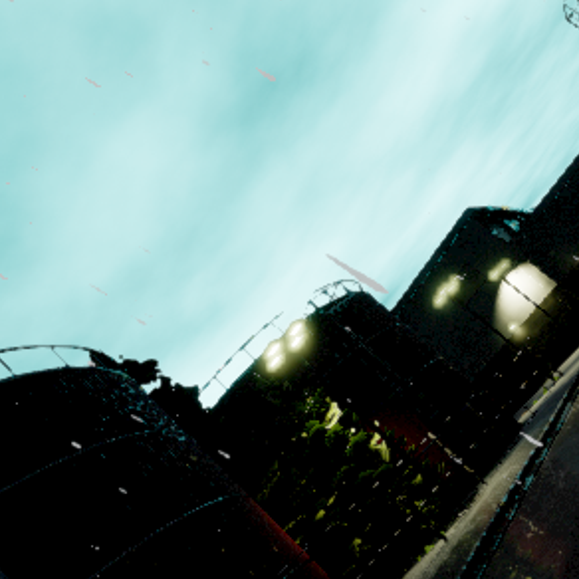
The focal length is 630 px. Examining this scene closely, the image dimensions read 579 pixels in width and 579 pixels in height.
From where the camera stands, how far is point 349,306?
33504 millimetres

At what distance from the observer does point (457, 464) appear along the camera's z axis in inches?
1176

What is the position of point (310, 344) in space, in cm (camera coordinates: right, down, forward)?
(121, 308, 3302)

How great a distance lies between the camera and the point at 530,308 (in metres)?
58.6

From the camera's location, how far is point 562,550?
27.3 feet

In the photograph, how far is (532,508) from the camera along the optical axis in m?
12.8

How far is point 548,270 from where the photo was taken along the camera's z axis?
57.6 meters

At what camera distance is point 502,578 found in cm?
998

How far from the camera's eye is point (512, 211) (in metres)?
73.7

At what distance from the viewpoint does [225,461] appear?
88.2 ft
